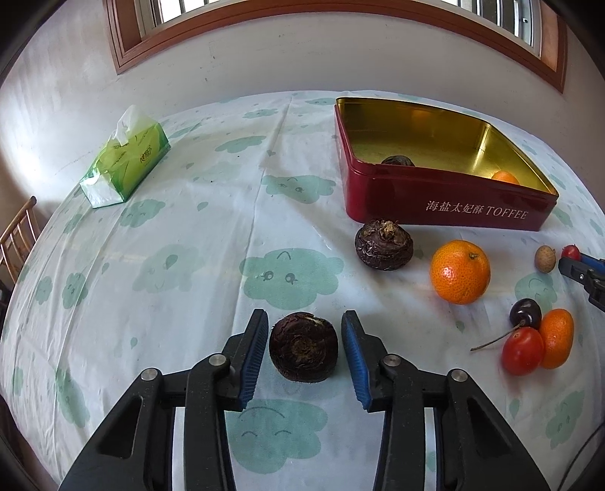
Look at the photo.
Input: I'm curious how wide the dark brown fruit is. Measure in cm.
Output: 3.3cm
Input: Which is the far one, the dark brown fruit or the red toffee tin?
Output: The red toffee tin
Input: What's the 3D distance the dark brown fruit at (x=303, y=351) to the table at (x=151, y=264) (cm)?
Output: 14.8cm
